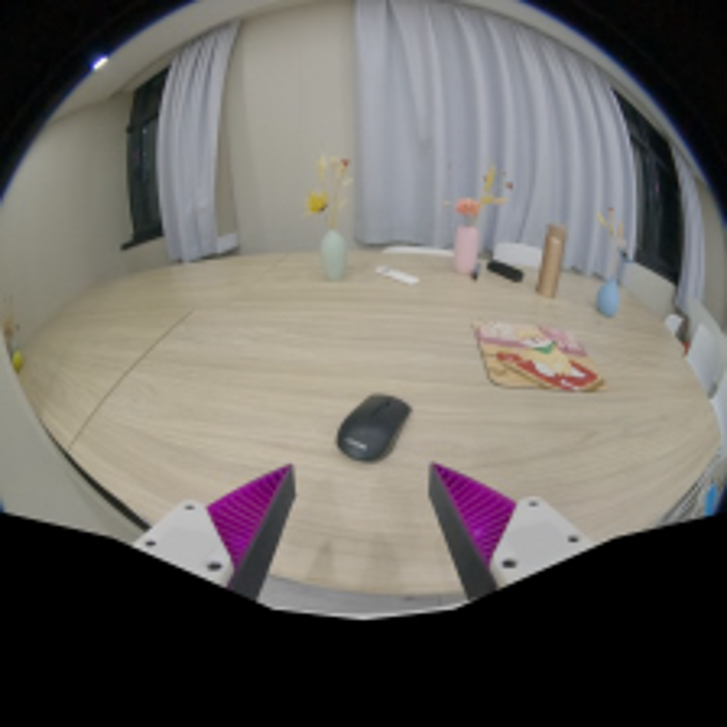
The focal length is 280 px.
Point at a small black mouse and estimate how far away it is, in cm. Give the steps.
Location: (368, 433)
Opposite edges: (356, 409), (390, 444)
Span in pixels = √((390 - 356)² + (444 - 409)²) = 49 px
Physical span ≈ 5.5 cm
Distance = focal length × physical span / span in pixels = 280 × 5.5 / 49 = 31.4 cm
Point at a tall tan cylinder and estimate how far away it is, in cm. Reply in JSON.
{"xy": [553, 245], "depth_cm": 59.2}
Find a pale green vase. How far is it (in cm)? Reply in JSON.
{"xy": [335, 251], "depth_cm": 67.5}
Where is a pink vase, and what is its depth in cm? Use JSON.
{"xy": [465, 245], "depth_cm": 72.3}
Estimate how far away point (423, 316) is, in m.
0.57
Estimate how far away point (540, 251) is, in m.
1.20
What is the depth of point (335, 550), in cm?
21.7
